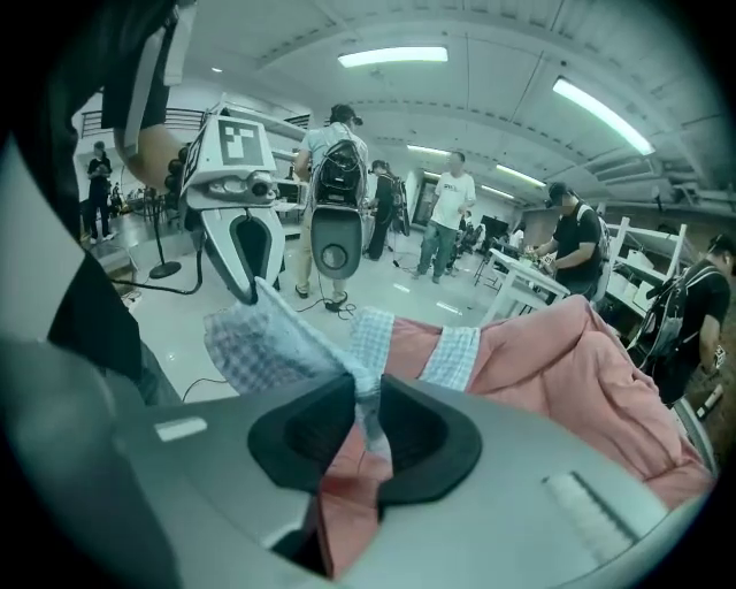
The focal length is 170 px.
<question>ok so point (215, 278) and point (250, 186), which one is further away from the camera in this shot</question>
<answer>point (215, 278)</answer>
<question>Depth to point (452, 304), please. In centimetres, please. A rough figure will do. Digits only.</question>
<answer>204</answer>
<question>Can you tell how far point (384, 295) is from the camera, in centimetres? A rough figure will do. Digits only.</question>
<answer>191</answer>
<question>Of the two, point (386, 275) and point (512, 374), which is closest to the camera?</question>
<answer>point (512, 374)</answer>
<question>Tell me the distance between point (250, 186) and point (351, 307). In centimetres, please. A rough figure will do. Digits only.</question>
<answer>147</answer>
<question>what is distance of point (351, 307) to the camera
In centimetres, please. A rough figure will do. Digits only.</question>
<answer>158</answer>
